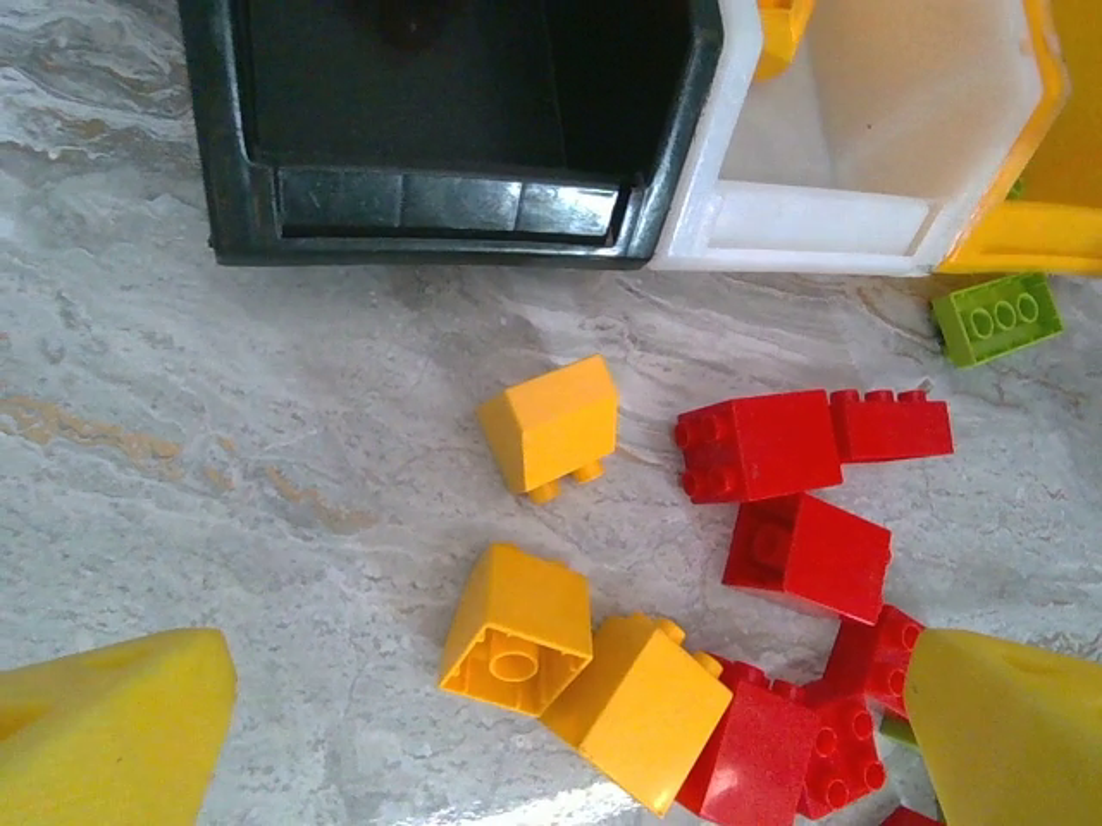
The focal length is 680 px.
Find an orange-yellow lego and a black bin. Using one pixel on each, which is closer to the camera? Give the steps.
Orange-yellow lego: pixel (548, 429), depth ≈ 18.4 cm
Black bin: pixel (376, 129), depth ≈ 20.8 cm
Compare the depths: 18.4 < 20.8
Answer: orange-yellow lego
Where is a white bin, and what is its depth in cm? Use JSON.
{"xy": [854, 164], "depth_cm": 26.9}
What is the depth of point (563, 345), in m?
0.22
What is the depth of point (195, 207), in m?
0.19
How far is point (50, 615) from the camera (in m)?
0.16
